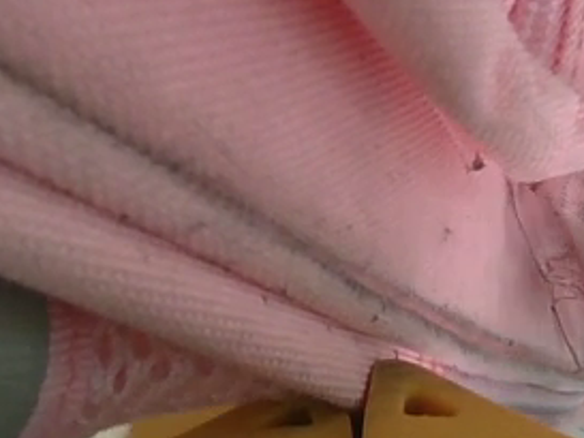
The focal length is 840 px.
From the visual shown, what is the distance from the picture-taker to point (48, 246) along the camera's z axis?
6.2 centimetres

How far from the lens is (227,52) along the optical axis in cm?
6.9

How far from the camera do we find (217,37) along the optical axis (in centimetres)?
6.8

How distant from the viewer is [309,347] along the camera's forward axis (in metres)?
0.081

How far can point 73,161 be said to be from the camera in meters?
0.061

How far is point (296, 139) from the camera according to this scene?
77mm

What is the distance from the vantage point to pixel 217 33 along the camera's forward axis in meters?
0.068

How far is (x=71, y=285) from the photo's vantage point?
0.064m
